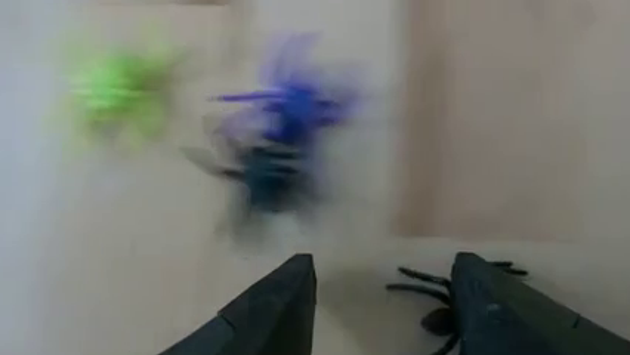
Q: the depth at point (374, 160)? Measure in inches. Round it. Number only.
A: 4
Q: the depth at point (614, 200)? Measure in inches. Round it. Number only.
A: 4
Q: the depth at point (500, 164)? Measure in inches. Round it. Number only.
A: 4
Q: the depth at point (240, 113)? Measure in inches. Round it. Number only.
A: 4
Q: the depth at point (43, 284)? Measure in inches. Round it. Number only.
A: 4
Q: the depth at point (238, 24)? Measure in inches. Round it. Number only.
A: 4
